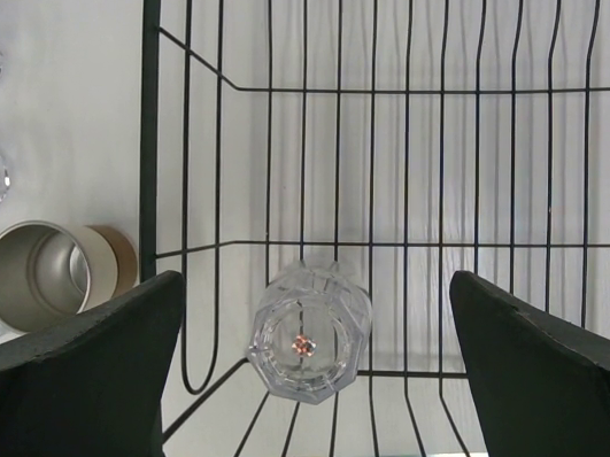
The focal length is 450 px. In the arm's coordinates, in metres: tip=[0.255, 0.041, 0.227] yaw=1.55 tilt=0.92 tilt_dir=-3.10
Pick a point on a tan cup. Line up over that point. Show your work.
Tan cup: at (47, 271)
Going straight down, the gripper lands at: (339, 257)
Error right in the picture ≈ -0.223 m
Error up in the picture ≈ -0.013 m
Picture right, in the arm's axes = (cos(yaw), sin(yaw)) = (cos(1.55), sin(1.55)) = (0.021, 1.000)
Picture up, in the arm's axes = (-sin(yaw), cos(yaw)) = (-1.000, 0.021)
Move = error right × picture right + error up × picture up = -0.223 × (0.021, 1.000) + (-0.013) × (-1.000, 0.021) = (0.008, -0.223) m
Goal = tip + move = (0.255, 0.041) + (0.008, -0.223) = (0.263, -0.182) m
Length of the move = √(0.008² + (-0.223)²) = 0.223 m
Lined up before moving (within 0.02 m)? 0.223 ≥ 0.02, so no
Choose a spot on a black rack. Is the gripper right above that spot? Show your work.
Black rack: at (155, 33)
Going straight down, the gripper lands at: (339, 257)
Error right in the picture ≈ -0.087 m
Error up in the picture ≈ 0.115 m
Picture right, in the arm's axes = (cos(yaw), sin(yaw)) = (cos(1.55), sin(1.55)) = (0.021, 1.000)
Picture up, in the arm's axes = (-sin(yaw), cos(yaw)) = (-1.000, 0.021)
Move = error right × picture right + error up × picture up = -0.087 × (0.021, 1.000) + 0.115 × (-1.000, 0.021) = (-0.117, -0.085) m
Goal = tip + move = (0.255, 0.041) + (-0.117, -0.085) = (0.138, -0.044) m
Length of the move = √((-0.117)² + (-0.085)²) = 0.145 m
Lined up (within 0.02 m)? 0.145 ≥ 0.02, so no
